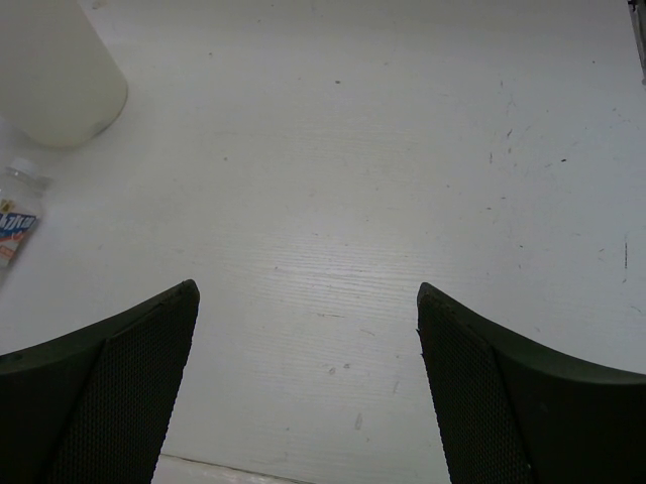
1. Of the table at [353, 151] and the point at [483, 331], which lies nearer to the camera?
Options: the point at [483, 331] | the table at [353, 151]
the point at [483, 331]
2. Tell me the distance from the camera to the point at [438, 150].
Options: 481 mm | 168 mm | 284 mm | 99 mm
481 mm
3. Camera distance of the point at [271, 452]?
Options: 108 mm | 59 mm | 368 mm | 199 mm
368 mm
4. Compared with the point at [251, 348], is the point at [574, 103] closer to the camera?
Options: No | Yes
No
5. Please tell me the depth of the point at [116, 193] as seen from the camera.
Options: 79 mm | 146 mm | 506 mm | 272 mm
506 mm
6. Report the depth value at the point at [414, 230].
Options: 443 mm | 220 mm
443 mm
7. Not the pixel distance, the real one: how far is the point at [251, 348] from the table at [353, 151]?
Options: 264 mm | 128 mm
264 mm
